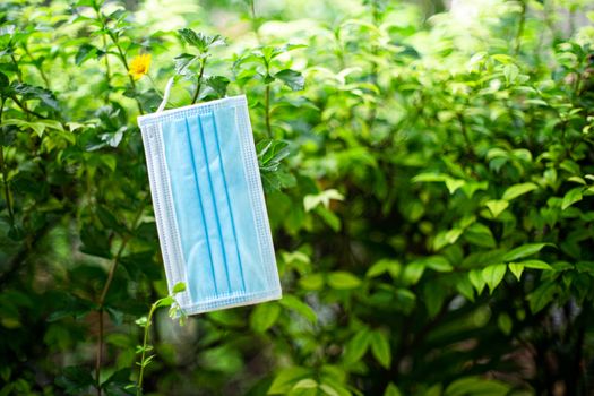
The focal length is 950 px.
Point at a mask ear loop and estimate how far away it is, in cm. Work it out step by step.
Location: (165, 95)
Edge pixels: (160, 112), (172, 77)
Apparent size = √((172 - 160)² + (112 - 77)²) = 37 px
True size ≈ 3.1 cm
Depth = focal length · true size / apparent size = 950 · 3.1 / 37 = 79.6 cm
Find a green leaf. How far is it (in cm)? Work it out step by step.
Location: (524, 251)
Edge pixels: (504, 258), (550, 243)
Apparent size = √((550 - 504)² + (258 - 243)²) = 48 px
True size ≈ 4.6 cm
Depth = focal length · true size / apparent size = 950 · 4.6 / 48 = 91.0 cm
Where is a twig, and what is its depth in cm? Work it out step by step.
Location: (267, 110)
Edge pixels: (267, 84), (270, 138)
Apparent size = √((270 - 267)² + (138 - 84)²) = 54 px
True size ≈ 5.2 cm
Depth = focal length · true size / apparent size = 950 · 5.2 / 54 = 91.5 cm
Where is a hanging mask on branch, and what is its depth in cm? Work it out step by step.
Location: (211, 205)
Edge pixels: (170, 80), (229, 307)
Apparent size = √((229 - 170)² + (307 - 80)²) = 235 px
True size ≈ 19.3 cm
Depth = focal length · true size / apparent size = 950 · 19.3 / 235 = 78.0 cm
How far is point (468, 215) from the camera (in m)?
0.957
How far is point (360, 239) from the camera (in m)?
1.142
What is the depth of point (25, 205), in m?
0.950
